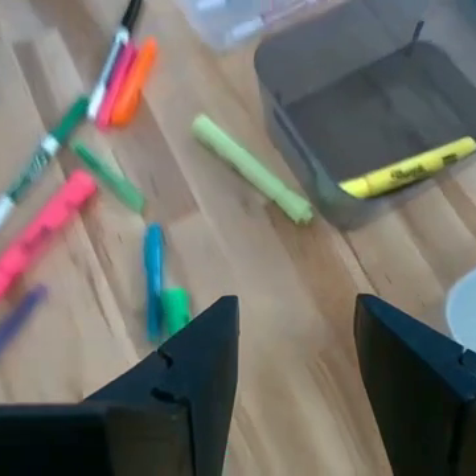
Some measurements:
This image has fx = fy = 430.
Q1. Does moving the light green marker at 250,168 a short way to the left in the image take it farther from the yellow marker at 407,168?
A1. yes

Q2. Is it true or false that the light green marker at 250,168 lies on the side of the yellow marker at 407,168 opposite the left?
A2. false

